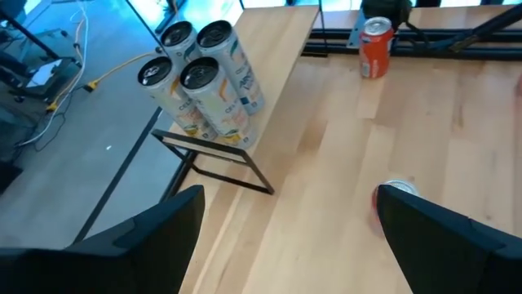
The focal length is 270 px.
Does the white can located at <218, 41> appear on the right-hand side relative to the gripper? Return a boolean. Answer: False
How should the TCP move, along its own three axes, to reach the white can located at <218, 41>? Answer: Left 72 millimeters, up 72 millimeters, forward 288 millimeters
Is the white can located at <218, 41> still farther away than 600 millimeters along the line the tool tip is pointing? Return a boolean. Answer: False
